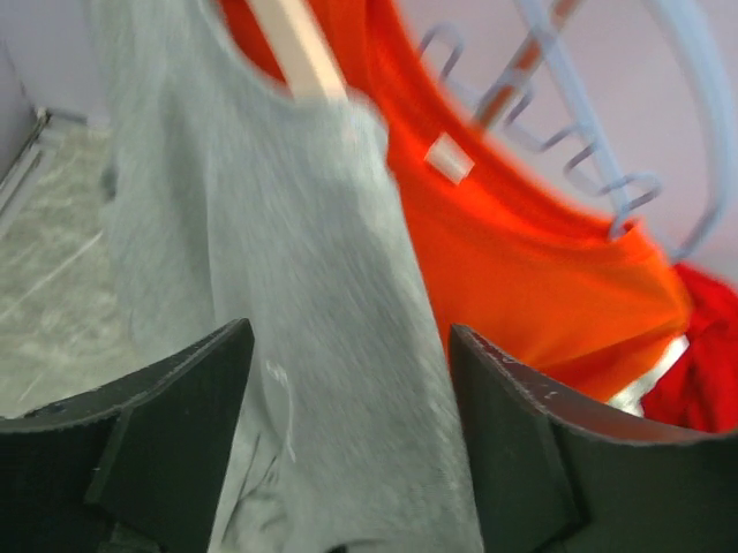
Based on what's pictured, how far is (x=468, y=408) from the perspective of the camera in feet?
0.385

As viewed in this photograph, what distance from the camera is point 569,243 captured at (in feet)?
0.843

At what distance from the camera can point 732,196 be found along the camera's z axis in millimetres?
593

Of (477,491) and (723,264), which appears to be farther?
(723,264)

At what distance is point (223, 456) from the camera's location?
0.392ft

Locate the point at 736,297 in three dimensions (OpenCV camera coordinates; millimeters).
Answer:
(510, 25, 616)

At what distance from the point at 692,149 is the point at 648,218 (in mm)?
127

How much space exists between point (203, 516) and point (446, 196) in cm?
22.0

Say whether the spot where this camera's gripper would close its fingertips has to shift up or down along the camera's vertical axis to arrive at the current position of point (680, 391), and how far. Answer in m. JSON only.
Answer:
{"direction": "down", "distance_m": 0.134}

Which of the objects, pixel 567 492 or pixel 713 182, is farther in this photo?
pixel 713 182

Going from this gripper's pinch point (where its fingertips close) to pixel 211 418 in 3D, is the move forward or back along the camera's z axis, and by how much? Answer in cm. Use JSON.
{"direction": "back", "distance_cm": 3.9}

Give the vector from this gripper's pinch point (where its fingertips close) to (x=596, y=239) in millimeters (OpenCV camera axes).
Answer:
(135, -40, 104)

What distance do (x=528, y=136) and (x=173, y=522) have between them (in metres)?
0.574

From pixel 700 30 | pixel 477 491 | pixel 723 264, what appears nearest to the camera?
pixel 477 491

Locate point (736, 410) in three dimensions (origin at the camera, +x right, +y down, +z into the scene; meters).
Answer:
(0.468, 0.167, 0.566)

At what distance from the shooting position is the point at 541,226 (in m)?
0.264

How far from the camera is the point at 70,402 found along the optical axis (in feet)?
0.264

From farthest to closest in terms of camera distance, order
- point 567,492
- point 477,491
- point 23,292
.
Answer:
point 23,292, point 477,491, point 567,492

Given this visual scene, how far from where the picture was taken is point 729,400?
0.569m

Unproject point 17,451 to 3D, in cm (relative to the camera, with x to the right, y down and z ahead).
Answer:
(-3.9, 1.9, 5.0)

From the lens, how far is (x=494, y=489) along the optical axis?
0.307 feet

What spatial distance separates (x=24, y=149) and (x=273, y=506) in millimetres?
549

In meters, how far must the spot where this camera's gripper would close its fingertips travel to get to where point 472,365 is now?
0.048

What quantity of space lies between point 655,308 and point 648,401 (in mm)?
459

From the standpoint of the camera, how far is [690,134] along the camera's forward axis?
524 mm

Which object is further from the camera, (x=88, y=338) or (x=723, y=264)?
(x=723, y=264)
